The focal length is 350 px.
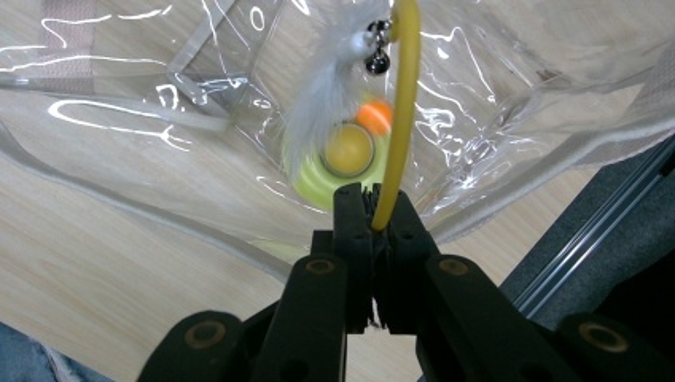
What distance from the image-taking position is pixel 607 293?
112.7 centimetres

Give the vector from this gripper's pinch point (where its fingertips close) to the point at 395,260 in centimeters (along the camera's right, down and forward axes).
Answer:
(0.5, 0.8, -3.1)

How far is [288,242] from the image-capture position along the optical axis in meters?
0.303

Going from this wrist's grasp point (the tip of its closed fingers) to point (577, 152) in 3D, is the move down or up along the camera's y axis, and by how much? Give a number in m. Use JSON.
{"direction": "up", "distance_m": 0.019}

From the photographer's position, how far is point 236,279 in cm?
30.4

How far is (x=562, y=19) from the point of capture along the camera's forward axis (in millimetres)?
291

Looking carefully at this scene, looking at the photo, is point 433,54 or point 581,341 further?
point 433,54

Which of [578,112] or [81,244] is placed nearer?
[81,244]

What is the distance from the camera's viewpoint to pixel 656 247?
1113mm

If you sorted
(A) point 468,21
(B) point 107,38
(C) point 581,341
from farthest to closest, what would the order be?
1. (A) point 468,21
2. (B) point 107,38
3. (C) point 581,341

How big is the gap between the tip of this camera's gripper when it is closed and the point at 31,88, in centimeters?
21.0

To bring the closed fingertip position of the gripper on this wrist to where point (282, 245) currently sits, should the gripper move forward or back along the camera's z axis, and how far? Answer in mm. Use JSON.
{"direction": "forward", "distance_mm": 190}

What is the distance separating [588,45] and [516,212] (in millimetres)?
157

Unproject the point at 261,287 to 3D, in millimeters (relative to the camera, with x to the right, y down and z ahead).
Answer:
(-66, 85, 308)

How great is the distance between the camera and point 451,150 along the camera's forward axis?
299 mm

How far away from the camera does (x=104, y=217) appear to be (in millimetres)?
283

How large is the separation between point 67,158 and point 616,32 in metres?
0.471

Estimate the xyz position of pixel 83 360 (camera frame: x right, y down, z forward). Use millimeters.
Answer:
(-225, 150, 305)

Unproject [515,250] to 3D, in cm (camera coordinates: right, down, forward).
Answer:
(17.0, 5.6, 32.8)

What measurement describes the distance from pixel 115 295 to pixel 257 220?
0.139m

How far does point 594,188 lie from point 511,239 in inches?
37.92

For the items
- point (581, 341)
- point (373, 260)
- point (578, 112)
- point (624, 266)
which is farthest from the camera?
point (624, 266)

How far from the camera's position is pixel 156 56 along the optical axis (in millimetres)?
262

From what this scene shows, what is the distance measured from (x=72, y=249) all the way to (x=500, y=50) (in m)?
0.395

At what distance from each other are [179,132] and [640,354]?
29.1 centimetres

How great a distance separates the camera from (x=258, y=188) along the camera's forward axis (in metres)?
0.291
